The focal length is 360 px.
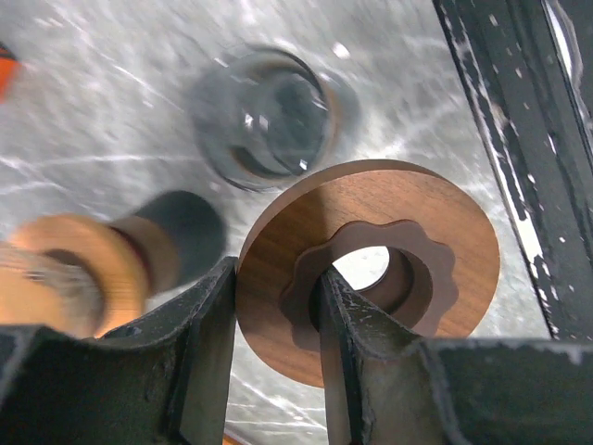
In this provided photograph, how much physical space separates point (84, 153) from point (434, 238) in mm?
361

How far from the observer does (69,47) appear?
34.0 cm

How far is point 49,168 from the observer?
37.8 cm

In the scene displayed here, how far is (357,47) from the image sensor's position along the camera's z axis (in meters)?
0.28

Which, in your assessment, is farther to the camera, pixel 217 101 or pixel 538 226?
pixel 217 101

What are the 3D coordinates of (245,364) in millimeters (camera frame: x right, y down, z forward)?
(-53, 146, 378)

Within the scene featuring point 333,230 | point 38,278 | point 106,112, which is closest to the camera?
point 333,230

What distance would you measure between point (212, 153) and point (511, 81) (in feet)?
0.81

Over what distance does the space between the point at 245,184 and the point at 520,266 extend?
0.792 ft

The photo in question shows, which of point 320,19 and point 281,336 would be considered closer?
point 281,336

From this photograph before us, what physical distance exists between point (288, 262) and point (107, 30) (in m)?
0.32

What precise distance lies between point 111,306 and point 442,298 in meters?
0.18

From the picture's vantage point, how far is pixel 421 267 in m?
0.14

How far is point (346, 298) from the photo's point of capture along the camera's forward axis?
106 millimetres

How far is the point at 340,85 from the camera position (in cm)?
29.1

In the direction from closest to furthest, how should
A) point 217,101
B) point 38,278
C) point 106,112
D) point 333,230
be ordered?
1. point 333,230
2. point 38,278
3. point 217,101
4. point 106,112

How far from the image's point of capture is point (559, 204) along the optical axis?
0.27 metres

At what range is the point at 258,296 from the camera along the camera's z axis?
0.13 m

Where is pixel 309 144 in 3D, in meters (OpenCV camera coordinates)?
(0.011, -0.068, 0.307)

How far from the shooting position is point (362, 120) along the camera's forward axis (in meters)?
0.29

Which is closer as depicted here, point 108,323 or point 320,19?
point 108,323

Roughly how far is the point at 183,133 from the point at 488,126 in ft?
0.84

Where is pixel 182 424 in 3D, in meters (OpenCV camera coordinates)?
(-0.022, 0.039, 0.070)
